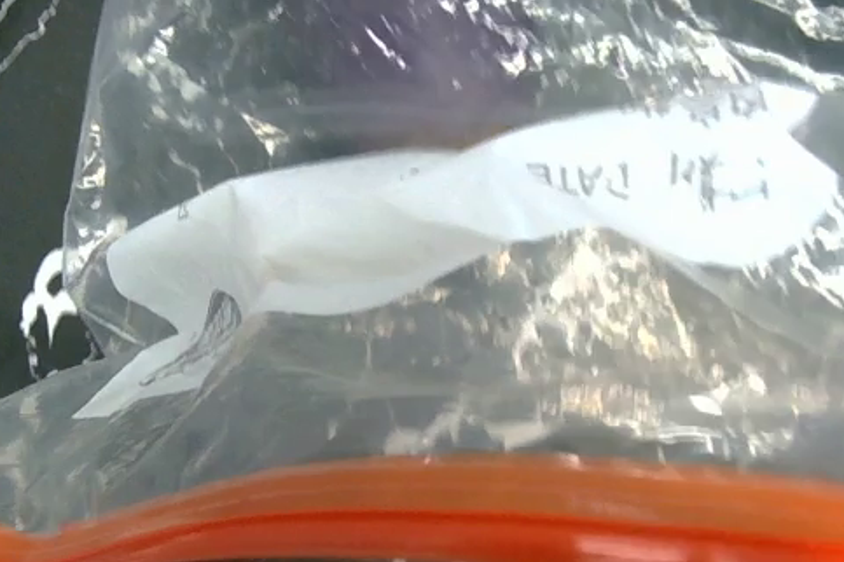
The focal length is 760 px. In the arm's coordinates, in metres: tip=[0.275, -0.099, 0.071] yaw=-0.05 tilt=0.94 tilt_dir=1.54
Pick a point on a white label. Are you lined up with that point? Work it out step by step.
White label: at (488, 206)
Spot straight below the gripper: (451, 460)
Gap right in the picture ≈ 0.008 m
Gap up in the picture ≈ 0.062 m
Picture right, in the arm's axes = (cos(yaw), sin(yaw)) = (cos(-0.05), sin(-0.05)) = (0.999, -0.050)
Picture up, in the arm's axes = (-sin(yaw), cos(yaw)) = (0.050, 0.999)
Move = gap right × picture right + gap up × picture up = 0.008 × (0.999, -0.050) + 0.062 × (0.050, 0.999) = (0.011, 0.062) m
Target = tip + move = (0.275, -0.099) + (0.011, 0.062) = (0.286, -0.037) m
Distance to move = √(0.011² + 0.062²) = 0.063 m
Lined up (within 0.02 m)? 0.063 ≥ 0.02, so no
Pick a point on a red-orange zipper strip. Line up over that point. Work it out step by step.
Red-orange zipper strip: at (575, 529)
Spot straight below the gripper: (451, 460)
Gap right in the picture ≈ 0.018 m
Gap up in the picture ≈ -0.006 m
Picture right, in the arm's axes = (cos(yaw), sin(yaw)) = (cos(-0.05), sin(-0.05)) = (0.999, -0.050)
Picture up, in the arm's axes = (-sin(yaw), cos(yaw)) = (0.050, 0.999)
Move = gap right × picture right + gap up × picture up = 0.018 × (0.999, -0.050) + (-0.006) × (0.050, 0.999) = (0.018, -0.007) m
Target = tip + move = (0.275, -0.099) + (0.018, -0.007) = (0.293, -0.106) m
Distance to move = √(0.018² + (-0.007)²) = 0.019 m
Lined up already (within 0.02 m)? 0.019 < 0.02, so yes
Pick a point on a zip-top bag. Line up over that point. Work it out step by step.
Zip-top bag: at (575, 294)
Spot straight below the gripper: (451, 460)
Gap right in the picture ≈ 0.030 m
Gap up in the picture ≈ 0.041 m
Picture right, in the arm's axes = (cos(yaw), sin(yaw)) = (cos(-0.05), sin(-0.05)) = (0.999, -0.050)
Picture up, in the arm's axes = (-sin(yaw), cos(yaw)) = (0.050, 0.999)
Move = gap right × picture right + gap up × picture up = 0.030 × (0.999, -0.050) + 0.041 × (0.050, 0.999) = (0.032, 0.039) m
Target = tip + move = (0.275, -0.099) + (0.032, 0.039) = (0.307, -0.060) m
Distance to move = √(0.032² + 0.039²) = 0.050 m
Lined up already (within 0.02 m)? 0.050 ≥ 0.02, so no
